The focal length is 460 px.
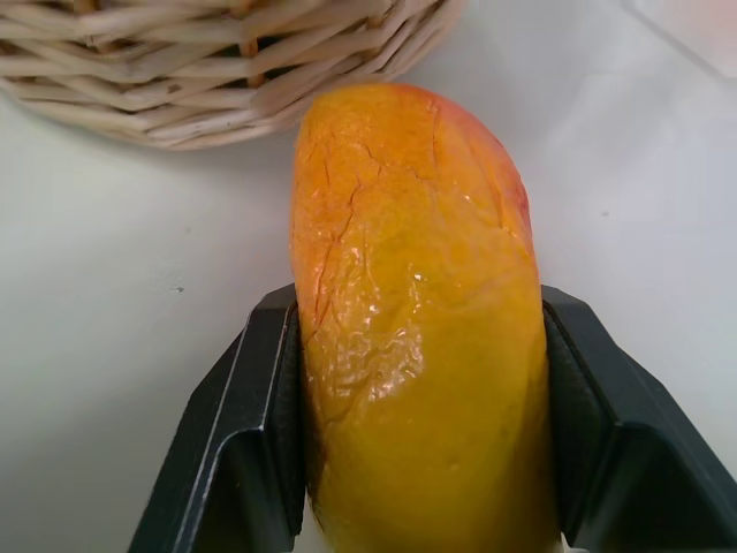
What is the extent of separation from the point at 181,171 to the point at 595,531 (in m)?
0.122

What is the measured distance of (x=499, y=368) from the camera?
62mm

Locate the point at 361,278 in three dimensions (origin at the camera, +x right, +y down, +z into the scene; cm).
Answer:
(0.0, 0.0, 6.4)

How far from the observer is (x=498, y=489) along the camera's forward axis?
0.061 metres

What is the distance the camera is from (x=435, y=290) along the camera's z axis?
62 mm

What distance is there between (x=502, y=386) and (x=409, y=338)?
0.015 meters

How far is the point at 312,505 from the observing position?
0.070 meters

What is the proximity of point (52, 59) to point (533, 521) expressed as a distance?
127 mm

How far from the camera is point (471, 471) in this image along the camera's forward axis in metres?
0.060

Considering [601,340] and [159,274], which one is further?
[159,274]

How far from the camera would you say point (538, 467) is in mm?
64

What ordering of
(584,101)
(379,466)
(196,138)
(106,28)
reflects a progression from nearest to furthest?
1. (379,466)
2. (106,28)
3. (196,138)
4. (584,101)

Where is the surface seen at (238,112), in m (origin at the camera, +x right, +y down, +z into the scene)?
(-0.030, -0.040, 0.111)

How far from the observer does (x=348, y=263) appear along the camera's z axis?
65mm

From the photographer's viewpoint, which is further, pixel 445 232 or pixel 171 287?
pixel 171 287

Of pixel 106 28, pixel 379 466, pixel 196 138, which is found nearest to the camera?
pixel 379 466

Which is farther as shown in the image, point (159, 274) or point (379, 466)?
point (159, 274)

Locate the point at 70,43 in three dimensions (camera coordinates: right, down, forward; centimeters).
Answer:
(-6.0, -4.8, 9.2)

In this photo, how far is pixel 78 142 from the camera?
127 millimetres

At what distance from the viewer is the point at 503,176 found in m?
0.075

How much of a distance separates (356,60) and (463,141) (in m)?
0.053

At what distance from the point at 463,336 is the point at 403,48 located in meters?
0.093

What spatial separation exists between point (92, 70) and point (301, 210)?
65 millimetres
